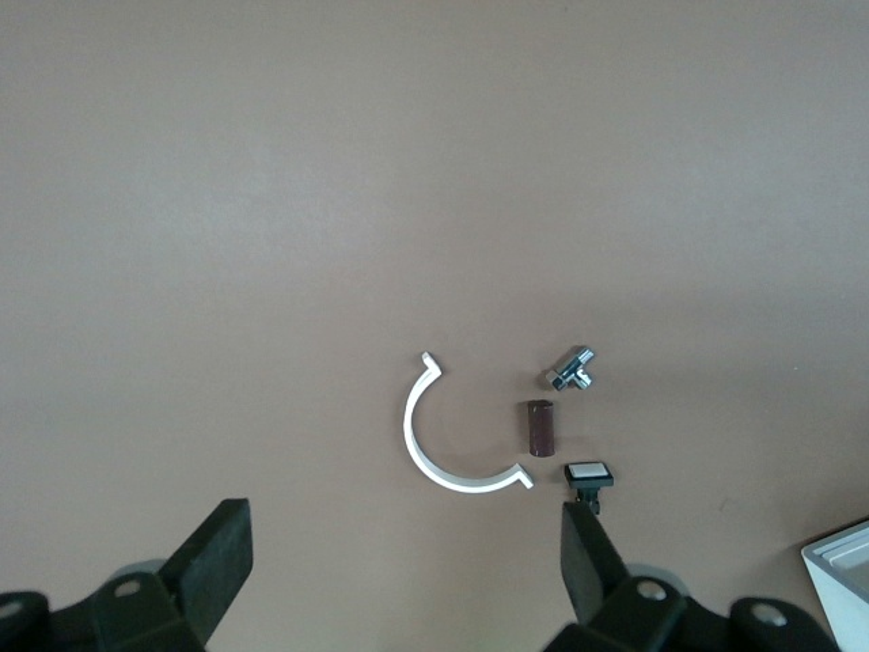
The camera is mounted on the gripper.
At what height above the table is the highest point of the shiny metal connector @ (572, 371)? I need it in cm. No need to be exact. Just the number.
2
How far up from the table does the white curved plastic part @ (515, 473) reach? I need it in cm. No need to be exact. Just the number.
2
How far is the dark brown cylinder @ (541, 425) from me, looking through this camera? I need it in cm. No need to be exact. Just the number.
60
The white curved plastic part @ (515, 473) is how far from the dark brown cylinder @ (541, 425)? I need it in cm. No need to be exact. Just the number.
7
